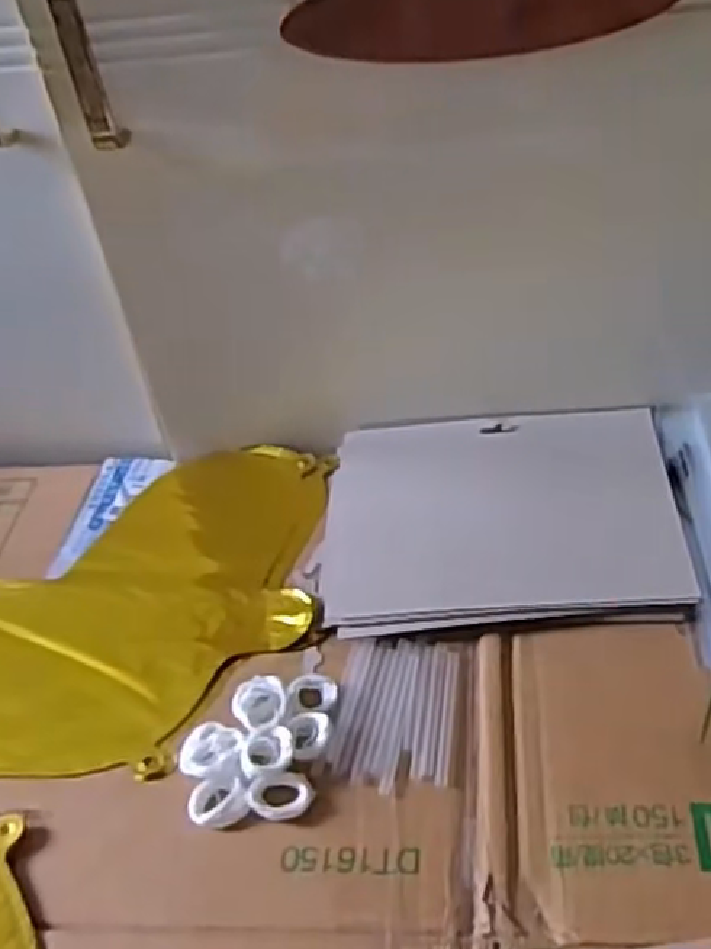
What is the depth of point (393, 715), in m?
0.519
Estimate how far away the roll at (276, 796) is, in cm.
48.9
